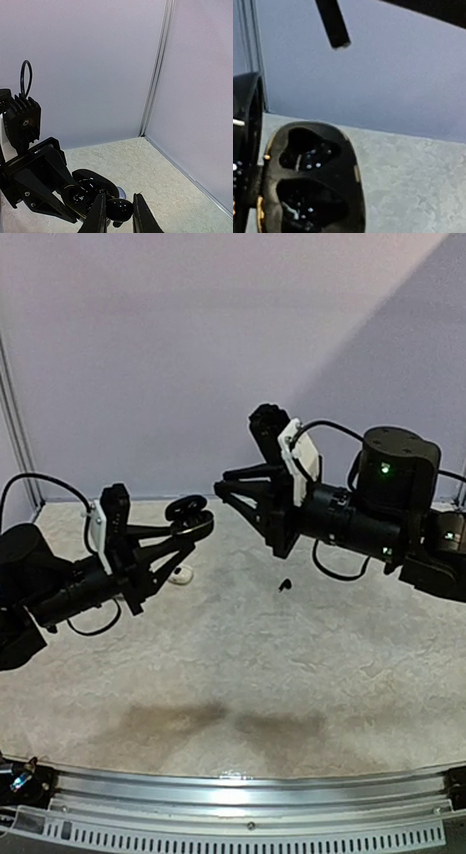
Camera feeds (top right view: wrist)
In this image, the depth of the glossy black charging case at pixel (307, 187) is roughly 9.2cm.
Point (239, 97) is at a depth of 9.7cm.
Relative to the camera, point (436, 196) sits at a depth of 60.6cm.
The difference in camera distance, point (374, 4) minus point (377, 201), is 17.1cm.
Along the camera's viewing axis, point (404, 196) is 61.4cm out.
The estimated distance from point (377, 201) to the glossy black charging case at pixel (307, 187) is 52.9cm.
